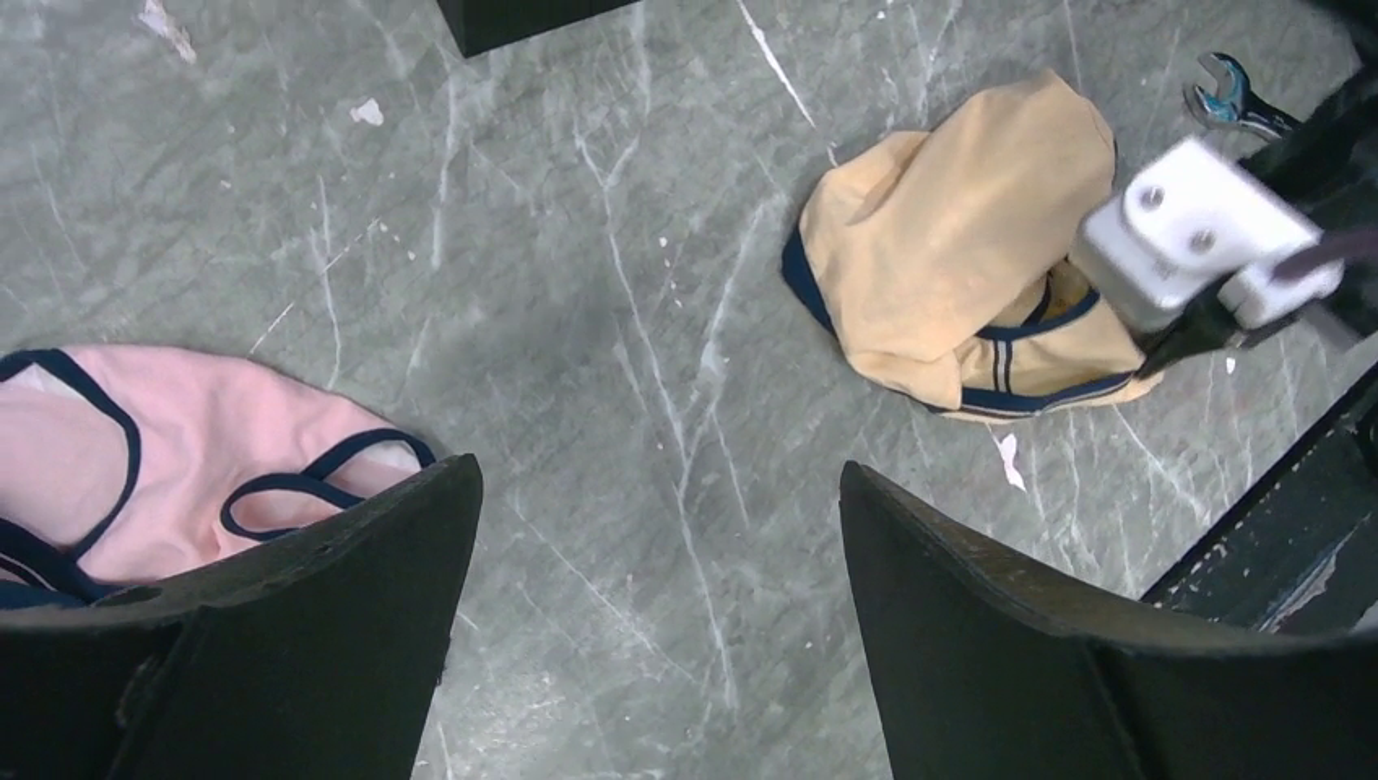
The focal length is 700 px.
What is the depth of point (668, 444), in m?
0.329
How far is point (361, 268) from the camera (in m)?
0.292
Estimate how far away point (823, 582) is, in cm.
35.1
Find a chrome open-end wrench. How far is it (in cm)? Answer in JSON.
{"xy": [1227, 106], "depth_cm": 43.2}
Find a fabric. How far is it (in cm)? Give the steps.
Location: (930, 272)
Edge pixels: (935, 130), (986, 420)
Size in the image = √((986 − 935)² + (420 − 130)²) = 294 px
Physical size ≈ 14.5 cm
Depth = focal length × physical size / size in the image = 700 × 14.5 / 294 = 34.5 cm
